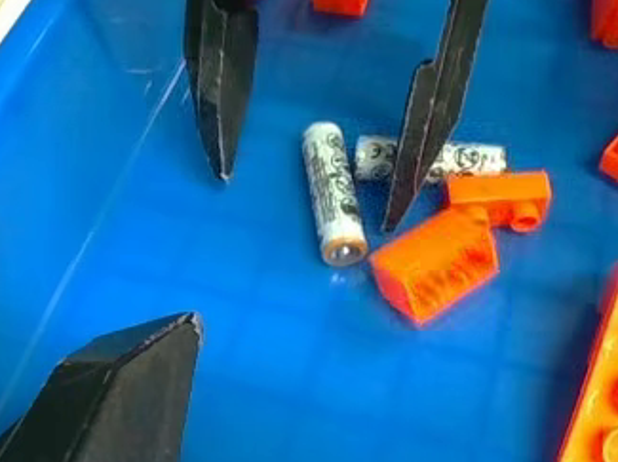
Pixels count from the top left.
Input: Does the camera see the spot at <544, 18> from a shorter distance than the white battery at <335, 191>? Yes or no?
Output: no
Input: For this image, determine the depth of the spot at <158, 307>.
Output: About 21.5 centimetres from the camera.
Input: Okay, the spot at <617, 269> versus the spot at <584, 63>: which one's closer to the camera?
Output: the spot at <617, 269>
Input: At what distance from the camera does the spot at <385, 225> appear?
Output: 22.0 centimetres or so.
